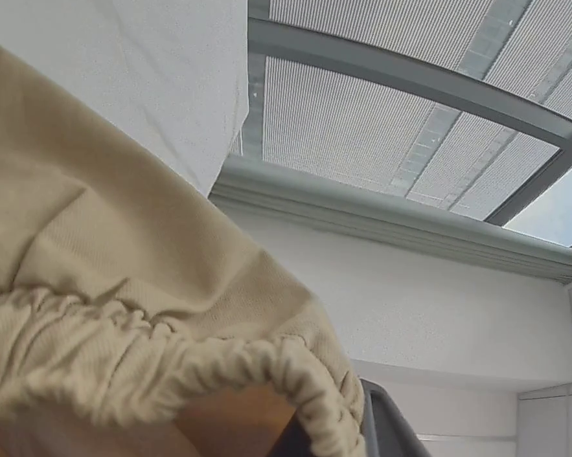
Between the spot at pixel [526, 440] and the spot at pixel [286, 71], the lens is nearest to the spot at pixel [286, 71].
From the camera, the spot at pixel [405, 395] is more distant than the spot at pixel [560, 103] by 1.19 meters.
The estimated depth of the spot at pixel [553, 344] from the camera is 1.87 meters.
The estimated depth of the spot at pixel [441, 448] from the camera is 2.14 meters.
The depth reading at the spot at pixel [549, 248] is 1.78 meters.
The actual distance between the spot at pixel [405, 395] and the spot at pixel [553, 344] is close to 1.17 meters.
